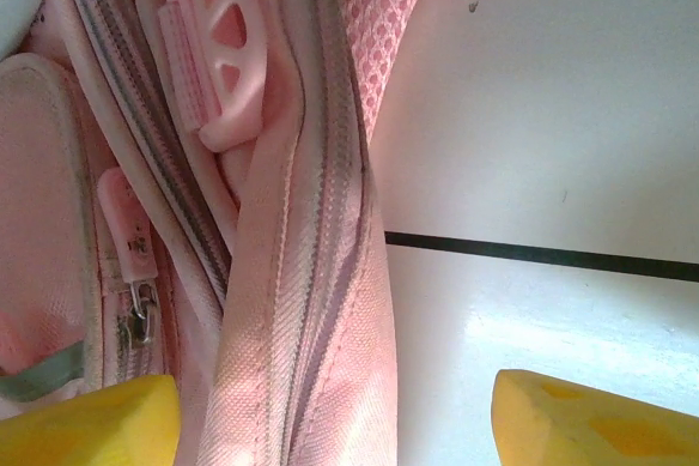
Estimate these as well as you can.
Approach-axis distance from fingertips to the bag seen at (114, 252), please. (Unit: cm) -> about 3.1 cm
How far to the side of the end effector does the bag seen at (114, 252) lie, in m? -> left 0.053 m
